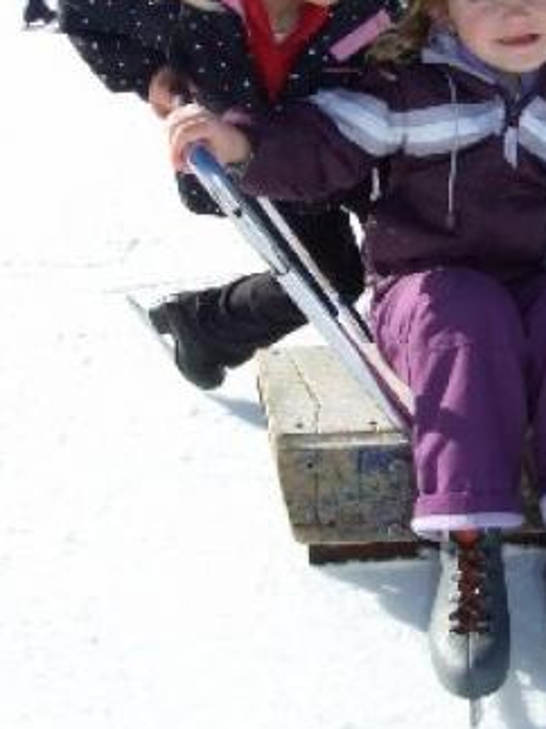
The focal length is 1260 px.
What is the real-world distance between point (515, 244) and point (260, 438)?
51 cm

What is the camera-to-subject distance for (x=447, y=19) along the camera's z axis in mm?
1477

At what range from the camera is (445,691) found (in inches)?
49.3

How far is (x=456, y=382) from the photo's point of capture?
1274mm

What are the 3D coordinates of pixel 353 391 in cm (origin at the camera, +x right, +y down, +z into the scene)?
(9, 3, 149)

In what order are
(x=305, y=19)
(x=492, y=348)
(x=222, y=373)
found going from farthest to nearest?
(x=222, y=373)
(x=305, y=19)
(x=492, y=348)

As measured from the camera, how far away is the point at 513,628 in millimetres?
1354

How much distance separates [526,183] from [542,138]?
0.05 meters

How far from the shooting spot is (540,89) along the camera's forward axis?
1.42 m

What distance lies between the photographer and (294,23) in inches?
63.7

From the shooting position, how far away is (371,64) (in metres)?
1.56

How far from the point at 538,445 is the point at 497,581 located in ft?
0.47

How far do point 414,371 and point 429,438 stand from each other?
9cm

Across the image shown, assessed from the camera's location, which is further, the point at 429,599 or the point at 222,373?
the point at 222,373

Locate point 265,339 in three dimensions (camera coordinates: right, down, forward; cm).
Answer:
(-1, -4, 184)

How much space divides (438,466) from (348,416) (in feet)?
0.60

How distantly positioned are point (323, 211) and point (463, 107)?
431 millimetres

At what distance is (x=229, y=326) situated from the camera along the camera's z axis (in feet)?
6.00

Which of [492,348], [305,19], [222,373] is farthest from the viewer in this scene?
[222,373]

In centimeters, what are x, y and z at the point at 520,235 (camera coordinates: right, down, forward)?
(28, -15, 143)

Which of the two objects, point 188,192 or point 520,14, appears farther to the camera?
point 188,192

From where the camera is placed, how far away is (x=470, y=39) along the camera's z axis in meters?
1.42
